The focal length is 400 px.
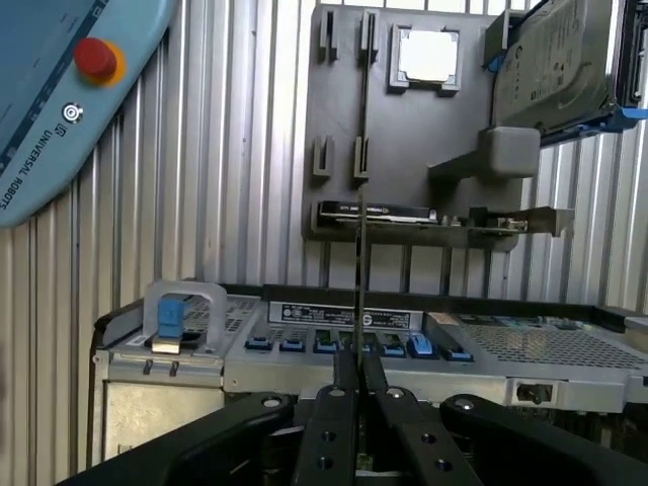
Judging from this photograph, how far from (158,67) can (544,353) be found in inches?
15.66

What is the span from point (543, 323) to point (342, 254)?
190mm

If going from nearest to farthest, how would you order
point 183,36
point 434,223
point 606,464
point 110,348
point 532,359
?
point 606,464, point 110,348, point 532,359, point 434,223, point 183,36

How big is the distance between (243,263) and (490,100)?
27.7 centimetres

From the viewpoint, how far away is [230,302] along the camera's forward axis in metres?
0.357

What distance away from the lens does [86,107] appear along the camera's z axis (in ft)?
1.094

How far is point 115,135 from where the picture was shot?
372 mm

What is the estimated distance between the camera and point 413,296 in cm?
37.1

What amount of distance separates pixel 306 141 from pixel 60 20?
22.8 centimetres

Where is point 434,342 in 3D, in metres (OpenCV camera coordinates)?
(0.091, 0.077, 0.323)

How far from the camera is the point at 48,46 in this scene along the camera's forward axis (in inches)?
13.06

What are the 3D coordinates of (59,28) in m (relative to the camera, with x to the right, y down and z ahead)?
(-0.221, -0.184, 0.330)

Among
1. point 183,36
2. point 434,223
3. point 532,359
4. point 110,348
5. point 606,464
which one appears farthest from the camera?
point 183,36

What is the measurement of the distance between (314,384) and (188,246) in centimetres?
21.5

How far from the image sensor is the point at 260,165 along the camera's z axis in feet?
1.228

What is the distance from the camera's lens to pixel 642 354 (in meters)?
0.279

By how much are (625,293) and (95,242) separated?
1.701 ft

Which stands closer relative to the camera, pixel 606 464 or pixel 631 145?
pixel 606 464

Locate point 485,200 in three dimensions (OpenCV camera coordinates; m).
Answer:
(0.154, -0.044, 0.376)

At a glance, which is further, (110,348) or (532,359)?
(532,359)

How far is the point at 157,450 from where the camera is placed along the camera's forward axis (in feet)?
0.263

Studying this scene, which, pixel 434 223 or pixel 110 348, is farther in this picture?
pixel 434 223

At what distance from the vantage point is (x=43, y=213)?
0.373 m
